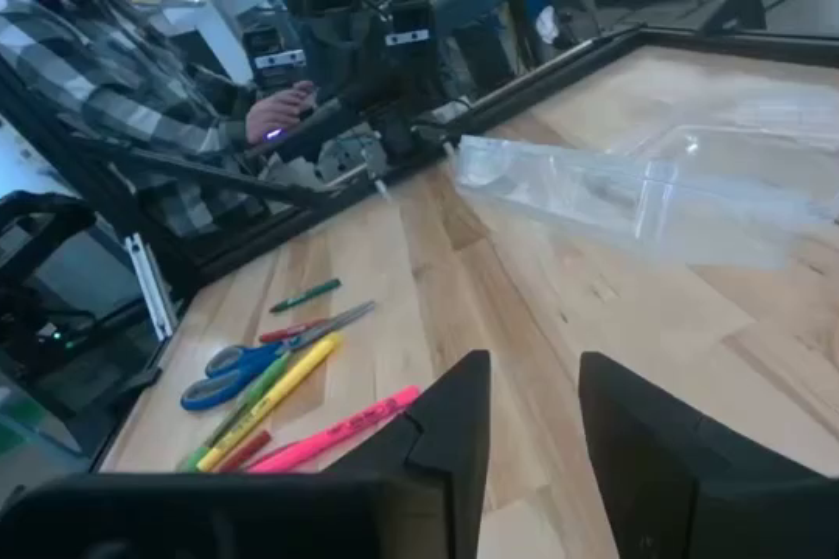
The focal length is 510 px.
> To bring the green pen at (333, 284) and the gripper together by moving only the green pen at (333, 284), which way should it go in the camera view: left or right?
(1) right
(2) left
(1)
> Does a band rising from the image's bottom edge touch the pink marker at (302, 451) before it touches the green pen at (333, 284)?
(1) yes
(2) no
(1)
> If the camera faces along -z, as in OpenGL, which would have the larger z coordinate, the green pen at (333, 284) or the pink marker at (302, 451)?
(1) the pink marker
(2) the green pen
(1)
